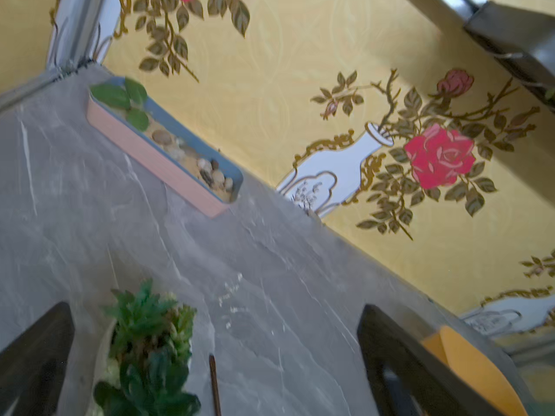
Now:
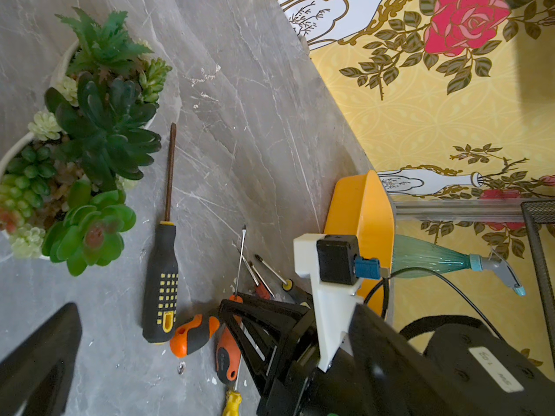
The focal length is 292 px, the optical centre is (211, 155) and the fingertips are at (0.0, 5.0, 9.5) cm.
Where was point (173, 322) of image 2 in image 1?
out of view
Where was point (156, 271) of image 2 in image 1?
out of view
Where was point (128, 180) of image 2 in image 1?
out of view
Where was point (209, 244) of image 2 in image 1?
out of view
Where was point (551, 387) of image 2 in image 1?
out of view
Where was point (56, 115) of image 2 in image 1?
[104, 409]
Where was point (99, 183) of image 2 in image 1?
out of view
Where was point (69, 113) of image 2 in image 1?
[114, 401]
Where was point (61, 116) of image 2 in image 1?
[108, 409]
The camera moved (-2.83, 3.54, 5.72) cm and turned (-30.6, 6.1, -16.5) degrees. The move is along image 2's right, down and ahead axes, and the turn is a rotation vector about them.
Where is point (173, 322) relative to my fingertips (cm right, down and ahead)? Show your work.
Match in image 1: out of view, so can't triangulate
Depth by eye ≈ 25.4 cm
Right of the camera ≈ -3.3 cm
Down from the camera ≈ 13.6 cm
From the fingertips = (right, down, depth) − fingertips = (-3.3, 13.6, 25.4) − (0.0, 5.0, 9.5) = (-3.3, 8.6, 15.9) cm
Would the fingertips close on that exact spot? no
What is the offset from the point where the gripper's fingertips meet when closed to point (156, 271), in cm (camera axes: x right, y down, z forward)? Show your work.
Match in image 1: out of view, so can't triangulate
Depth by eye ≈ 25.9 cm
Right of the camera ≈ -4.9 cm
Down from the camera ≈ 9.7 cm
From the fingertips = (right, down, depth) − fingertips = (-4.9, 9.7, 25.9) − (0.0, 5.0, 9.5) = (-4.9, 4.7, 16.4) cm
Would the fingertips close on that exact spot? no
